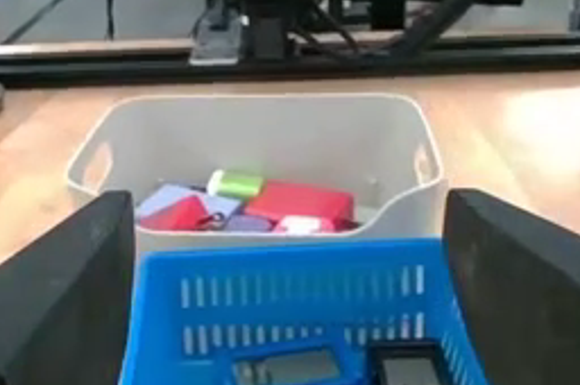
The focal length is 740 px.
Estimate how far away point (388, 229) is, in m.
0.353
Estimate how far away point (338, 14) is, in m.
1.030
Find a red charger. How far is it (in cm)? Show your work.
Position in the image: (286, 200)
Endpoints: (254, 197), (353, 212)
Size in pixels = √((353 - 254)² + (212 - 197)²) = 100 px
Physical size ≈ 6.0 cm
Distance from the camera = focal length × physical size / size in pixels = 740 × 6.0 / 100 = 44.4 cm
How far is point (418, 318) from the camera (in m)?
0.350
